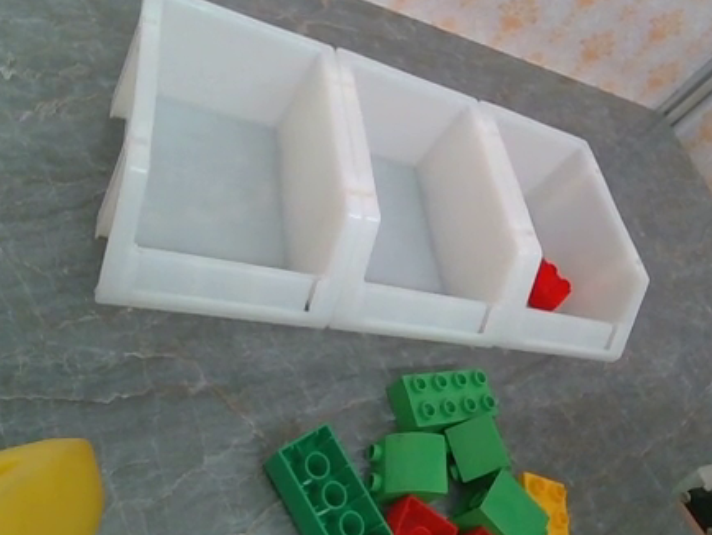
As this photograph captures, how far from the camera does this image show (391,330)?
38.1 centimetres

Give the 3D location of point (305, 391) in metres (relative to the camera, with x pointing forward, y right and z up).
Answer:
(0.366, -0.027, -0.068)

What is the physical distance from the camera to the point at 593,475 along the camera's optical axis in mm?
438

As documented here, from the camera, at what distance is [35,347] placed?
310 millimetres

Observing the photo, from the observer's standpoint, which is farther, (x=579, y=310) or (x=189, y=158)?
(x=579, y=310)

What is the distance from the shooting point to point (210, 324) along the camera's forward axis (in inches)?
14.18

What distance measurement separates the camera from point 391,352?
0.411 meters

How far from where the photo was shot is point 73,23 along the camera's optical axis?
42.9cm

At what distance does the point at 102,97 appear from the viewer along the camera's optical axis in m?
0.408

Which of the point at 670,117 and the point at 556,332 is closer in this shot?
the point at 556,332

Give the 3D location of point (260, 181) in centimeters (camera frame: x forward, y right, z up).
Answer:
(43.0, -6.3, 5.7)

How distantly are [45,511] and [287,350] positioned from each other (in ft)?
0.943

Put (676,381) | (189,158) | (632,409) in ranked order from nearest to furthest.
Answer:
(189,158), (632,409), (676,381)

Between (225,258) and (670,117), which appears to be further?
(670,117)

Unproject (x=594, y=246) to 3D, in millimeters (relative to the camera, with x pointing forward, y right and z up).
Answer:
(496, 188, 16)

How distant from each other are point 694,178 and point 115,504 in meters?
0.797

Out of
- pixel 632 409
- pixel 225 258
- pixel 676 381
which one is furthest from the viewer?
pixel 676 381

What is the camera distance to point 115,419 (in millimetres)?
310

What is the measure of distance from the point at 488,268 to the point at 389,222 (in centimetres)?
8.6

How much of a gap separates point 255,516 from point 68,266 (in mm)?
156

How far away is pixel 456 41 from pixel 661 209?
0.303 meters

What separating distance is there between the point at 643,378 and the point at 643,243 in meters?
0.181

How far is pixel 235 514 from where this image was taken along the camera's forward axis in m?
0.313
